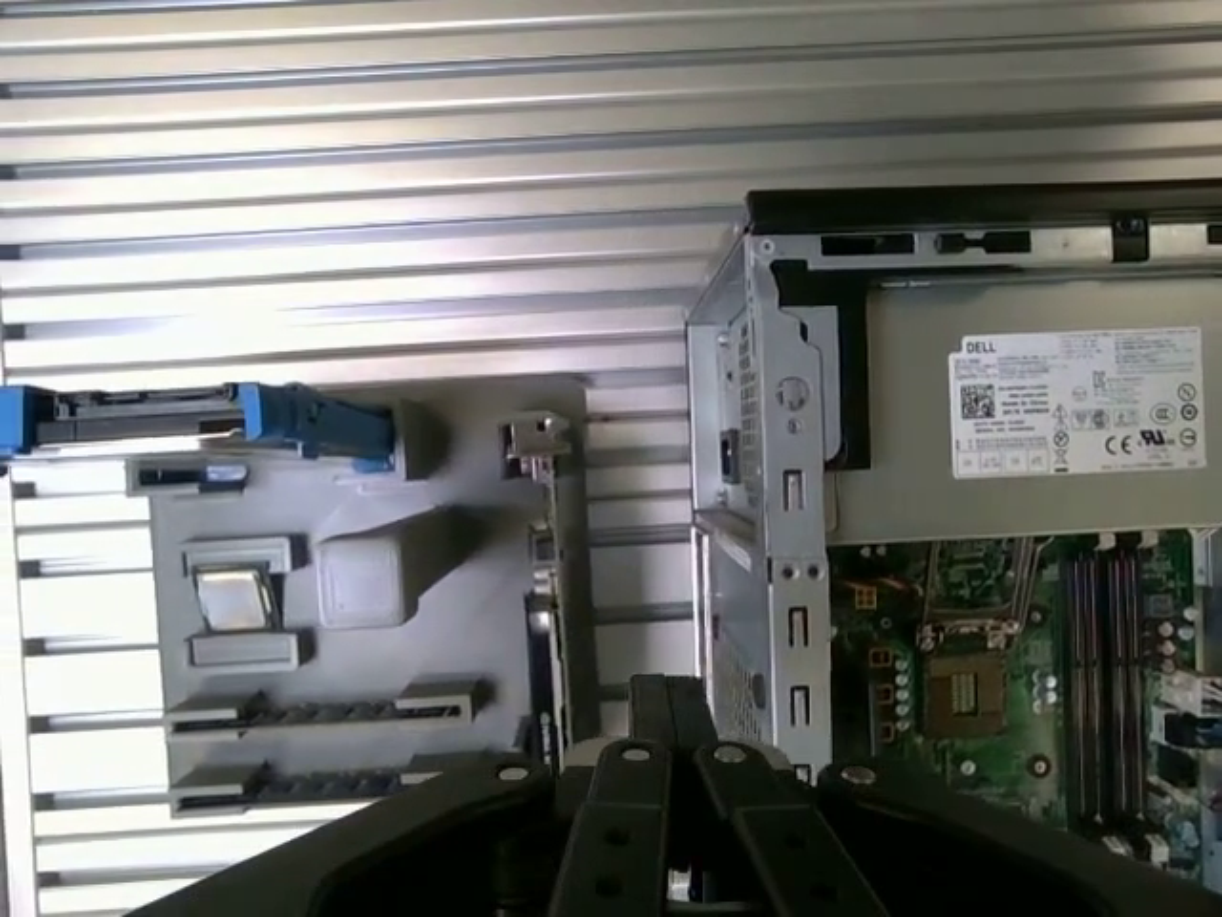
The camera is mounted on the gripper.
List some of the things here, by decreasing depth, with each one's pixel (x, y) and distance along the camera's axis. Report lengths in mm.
1. green motherboard: [1024, 673]; 370 mm
2. silver CPU chip: [231, 598]; 363 mm

